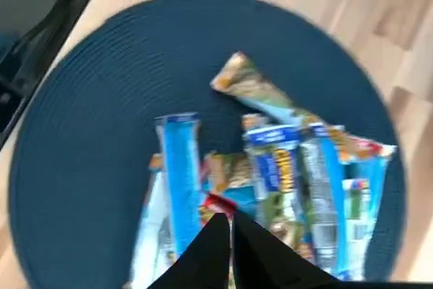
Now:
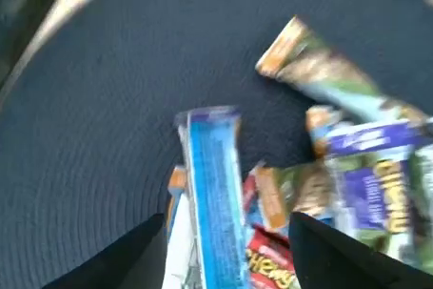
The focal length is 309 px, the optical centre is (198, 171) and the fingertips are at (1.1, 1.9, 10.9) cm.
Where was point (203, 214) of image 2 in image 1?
[173, 183]
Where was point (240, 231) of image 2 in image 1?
[197, 194]
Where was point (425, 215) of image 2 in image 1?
[306, 182]
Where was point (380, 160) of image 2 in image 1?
[277, 149]
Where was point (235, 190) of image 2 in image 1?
[194, 168]
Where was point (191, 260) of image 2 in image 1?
[165, 215]
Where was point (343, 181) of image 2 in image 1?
[255, 161]
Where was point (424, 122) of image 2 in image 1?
[308, 126]
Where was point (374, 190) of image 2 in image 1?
[273, 166]
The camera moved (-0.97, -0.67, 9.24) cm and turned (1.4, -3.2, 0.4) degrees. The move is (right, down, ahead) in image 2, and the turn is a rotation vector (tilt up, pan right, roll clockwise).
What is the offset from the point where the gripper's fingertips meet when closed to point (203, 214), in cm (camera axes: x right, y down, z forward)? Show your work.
Match in image 1: (173, 183)
Lens distortion: small
Corrected for the turn = (173, 183) rotated by (-1.4, 3.2, -0.4) degrees = (190, 191)
Parallax in y = 191 - 214 = -23 px
Pixels from centre = 191 - 171 = 20 px
Depth = (focal length * move down - pixels from centre * move ahead) / parallax = (309 * (-0.67) - 20 * 9.24) / (-23) = (-207.03 - 184.8) / (-23) = -391.83 / (-23) = 17.0 cm
Right of the camera = (x - centre x) * depth / focal length = (203 - 198) * 17.0 / 309 = 0.3 cm
Down from the camera = (y - centre y) * depth / focal length = (214 - 171) * 17.0 / 309 = 2.4 cm
Offset = (right, down, depth) - fingertips = (0.3, 2.4, 17.0) - (1.1, 1.9, 10.9) = (-0.8, 0.5, 6.1) cm
Between the fingers? no
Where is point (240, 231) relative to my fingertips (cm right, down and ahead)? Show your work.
Match in image 1: (197, 194)
Lens distortion: small
Corrected for the turn = (197, 194) rotated by (-1.4, 3.2, -0.4) degrees = (214, 202)
Parallax in y = 202 - 231 = -29 px
Pixels from centre = 202 - 171 = 31 px
Depth = (focal length * move down - pixels from centre * move ahead) / parallax = (309 * (-0.67) - 31 * 9.24) / (-29) = (-207.03 - 286.44) / (-29) = -493.47 / (-29) = 17.0 cm
Right of the camera = (x - centre x) * depth / focal length = (240 - 198) * 17.0 / 309 = 2.3 cm
Down from the camera = (y - centre y) * depth / focal length = (231 - 171) * 17.0 / 309 = 3.3 cm
Offset = (right, down, depth) - fingertips = (2.3, 3.3, 17.0) - (1.1, 1.9, 10.9) = (1.2, 1.4, 6.1) cm
Between the fingers? no
